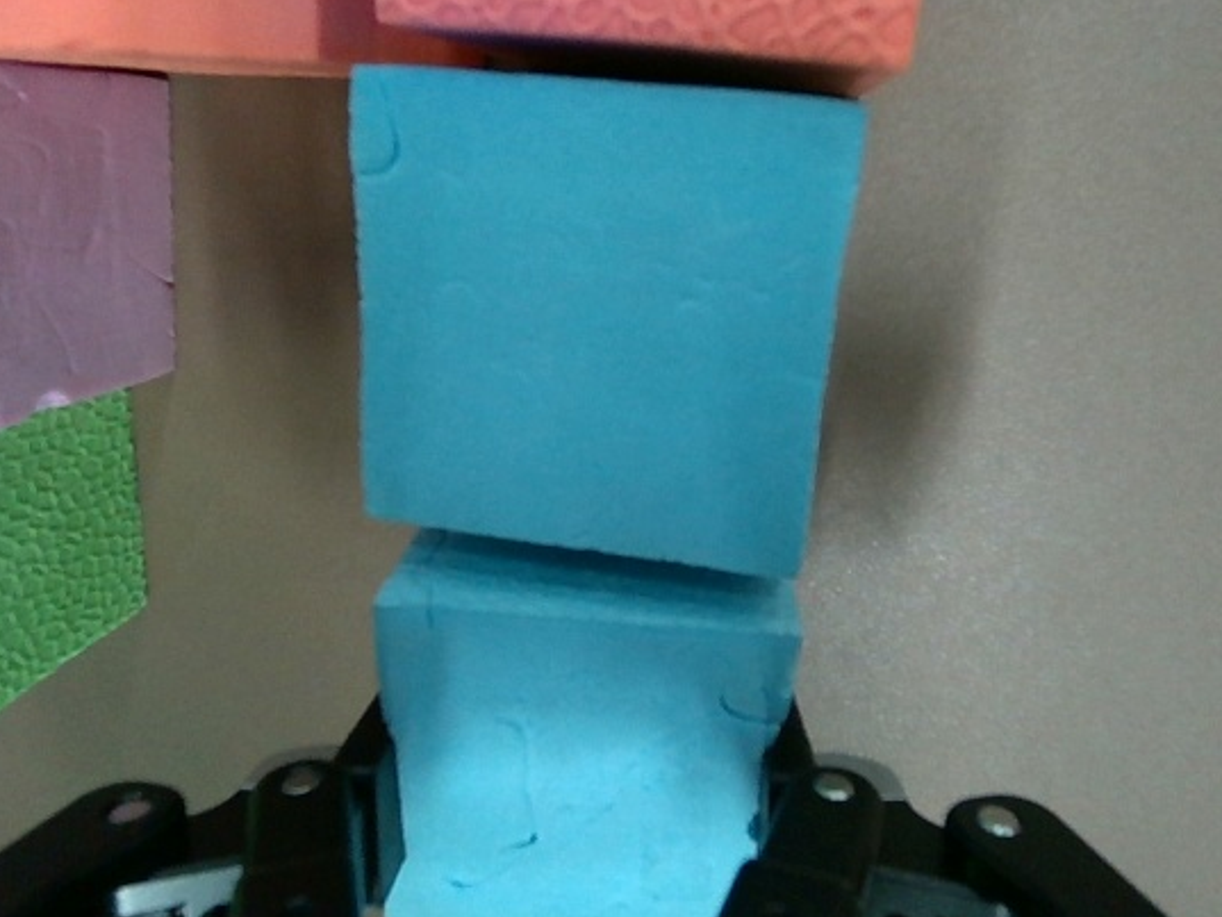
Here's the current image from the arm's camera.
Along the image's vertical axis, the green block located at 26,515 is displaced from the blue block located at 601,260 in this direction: down.
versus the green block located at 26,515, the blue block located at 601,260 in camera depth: closer
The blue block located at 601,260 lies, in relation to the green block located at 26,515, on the right side of it in the image.
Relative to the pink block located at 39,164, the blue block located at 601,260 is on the right in the image.
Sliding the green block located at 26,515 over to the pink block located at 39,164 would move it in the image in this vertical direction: up.
